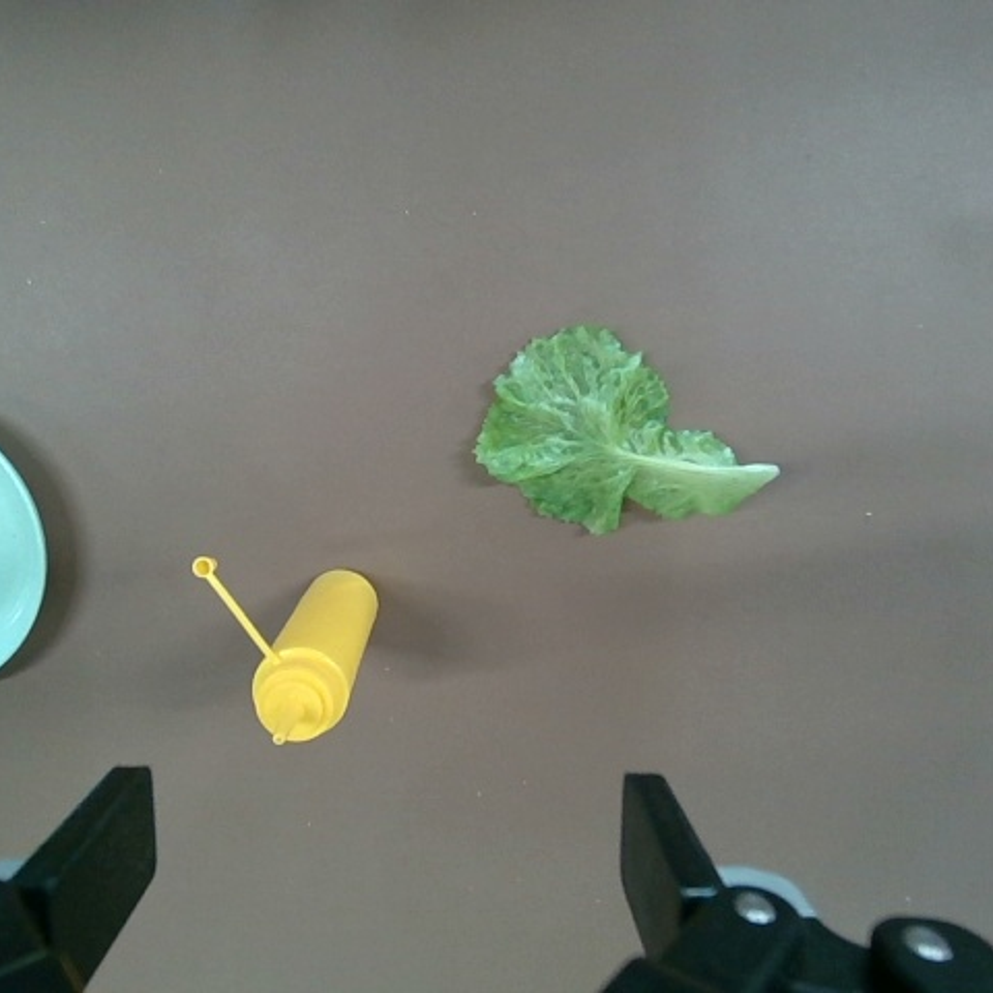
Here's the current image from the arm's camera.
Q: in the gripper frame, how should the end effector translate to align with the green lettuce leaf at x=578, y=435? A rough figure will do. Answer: 0.09 meters right, 0.06 meters up
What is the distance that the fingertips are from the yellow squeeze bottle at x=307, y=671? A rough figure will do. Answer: roughly 0.22 meters
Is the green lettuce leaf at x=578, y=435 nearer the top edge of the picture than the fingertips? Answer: yes
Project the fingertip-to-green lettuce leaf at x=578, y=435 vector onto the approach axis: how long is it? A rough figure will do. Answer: roughly 0.33 meters
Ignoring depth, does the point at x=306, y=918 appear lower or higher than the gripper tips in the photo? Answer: lower
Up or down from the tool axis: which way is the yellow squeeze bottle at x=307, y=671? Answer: down
